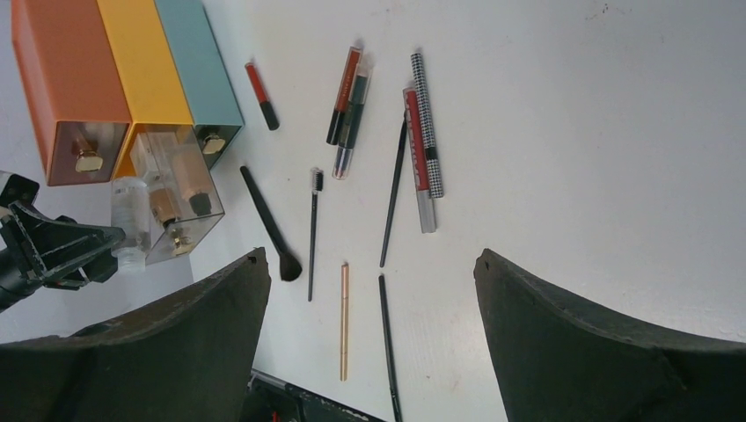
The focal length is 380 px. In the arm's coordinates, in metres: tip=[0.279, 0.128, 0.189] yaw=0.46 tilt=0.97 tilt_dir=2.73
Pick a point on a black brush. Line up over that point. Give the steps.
Black brush: at (291, 268)
Going straight down, the gripper lands at: (542, 196)
Offset right in the image ≈ -0.311 m
Offset up in the image ≈ -0.132 m
Image right, in the arm's axes = (cos(yaw), sin(yaw)) = (cos(0.46), sin(0.46)) = (0.896, 0.444)
Image up, in the arm's axes = (-sin(yaw), cos(yaw)) = (-0.444, 0.896)
Move = offset right * image right + offset up * image up = -0.311 * (0.896, 0.444) + (-0.132) * (-0.444, 0.896) = (-0.220, -0.256) m
Goal = tip + move = (0.279, 0.128) + (-0.220, -0.256) = (0.059, -0.128) m
Distance to move = sqrt((-0.220)^2 + (-0.256)^2) = 0.338 m
Already lined up (within 0.02 m)? 0.338 >= 0.02, so no
